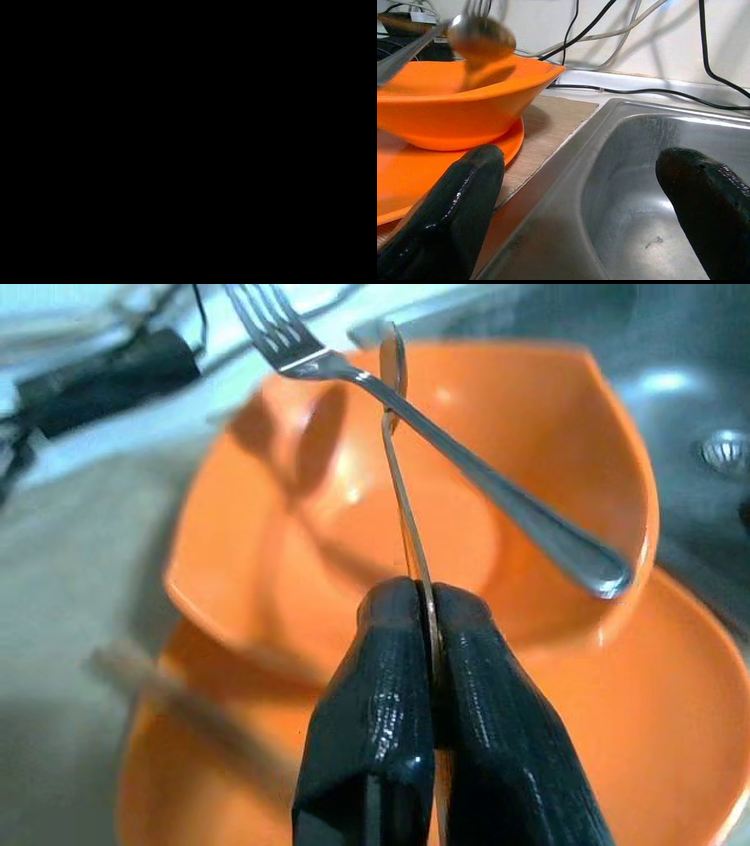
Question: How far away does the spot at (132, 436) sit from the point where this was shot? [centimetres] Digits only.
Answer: 36

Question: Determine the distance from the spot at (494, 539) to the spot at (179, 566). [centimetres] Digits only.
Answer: 15

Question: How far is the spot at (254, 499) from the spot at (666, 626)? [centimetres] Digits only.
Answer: 19

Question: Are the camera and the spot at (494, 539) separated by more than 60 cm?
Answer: nope

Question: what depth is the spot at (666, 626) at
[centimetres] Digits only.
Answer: 19

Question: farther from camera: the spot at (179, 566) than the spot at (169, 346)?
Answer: nope

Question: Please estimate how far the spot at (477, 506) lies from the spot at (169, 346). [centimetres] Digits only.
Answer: 31

